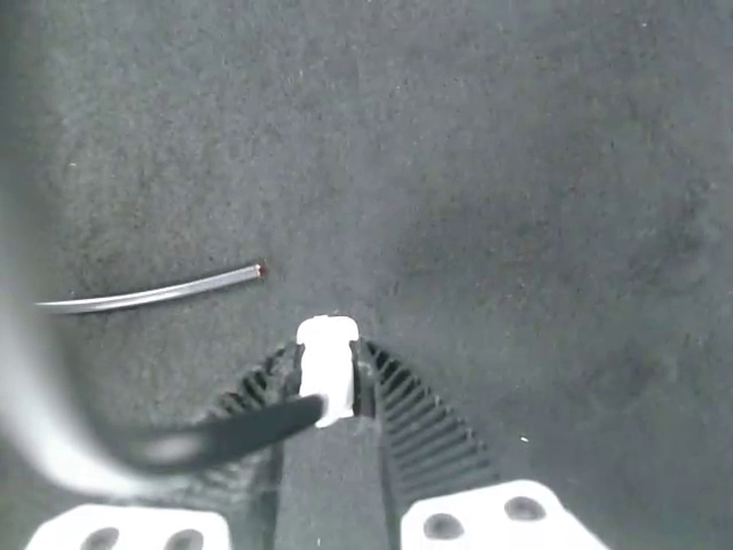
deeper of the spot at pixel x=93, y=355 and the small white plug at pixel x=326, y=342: spot at pixel x=93, y=355
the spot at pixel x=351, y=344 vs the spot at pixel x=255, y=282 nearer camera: spot at pixel x=351, y=344
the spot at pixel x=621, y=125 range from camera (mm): 178
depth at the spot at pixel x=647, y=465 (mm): 186
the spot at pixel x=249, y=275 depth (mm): 174
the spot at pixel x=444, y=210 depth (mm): 176
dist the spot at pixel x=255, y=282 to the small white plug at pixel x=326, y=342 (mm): 59
